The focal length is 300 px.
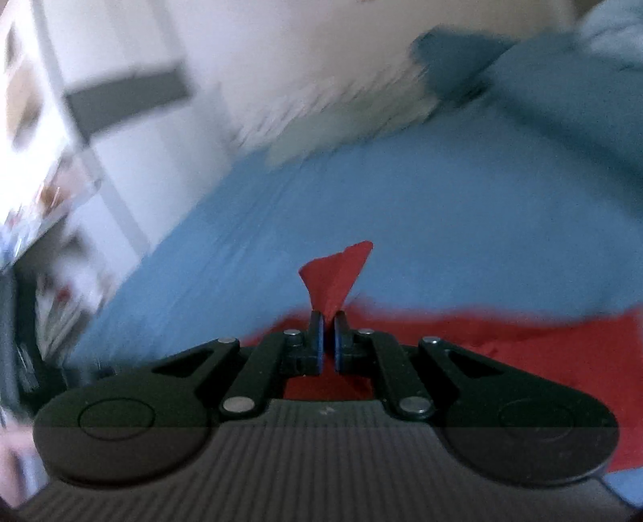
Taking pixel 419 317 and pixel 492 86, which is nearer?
pixel 419 317

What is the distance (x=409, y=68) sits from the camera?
105.4 cm

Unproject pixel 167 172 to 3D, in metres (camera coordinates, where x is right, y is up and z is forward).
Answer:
(-0.714, 0.361, 1.170)

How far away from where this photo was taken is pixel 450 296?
0.987ft

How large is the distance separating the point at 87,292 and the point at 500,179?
1.42 m

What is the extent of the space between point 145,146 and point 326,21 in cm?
97.8

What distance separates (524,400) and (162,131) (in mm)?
1501

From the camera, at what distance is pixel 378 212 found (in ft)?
1.68

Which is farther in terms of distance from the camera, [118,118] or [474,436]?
[118,118]

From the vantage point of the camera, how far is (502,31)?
33.48 inches

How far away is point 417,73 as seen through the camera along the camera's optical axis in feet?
3.47

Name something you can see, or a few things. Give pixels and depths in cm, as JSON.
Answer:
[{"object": "red garment", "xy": [337, 276], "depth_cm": 14.9}]

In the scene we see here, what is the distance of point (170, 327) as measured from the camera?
45.8 cm

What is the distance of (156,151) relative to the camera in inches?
43.99

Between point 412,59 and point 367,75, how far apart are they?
8.26 inches

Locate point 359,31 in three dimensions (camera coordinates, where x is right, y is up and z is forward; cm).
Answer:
(14.3, 96.9, 103.8)

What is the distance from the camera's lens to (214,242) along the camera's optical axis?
685 mm

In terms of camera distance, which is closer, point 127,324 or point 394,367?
point 394,367
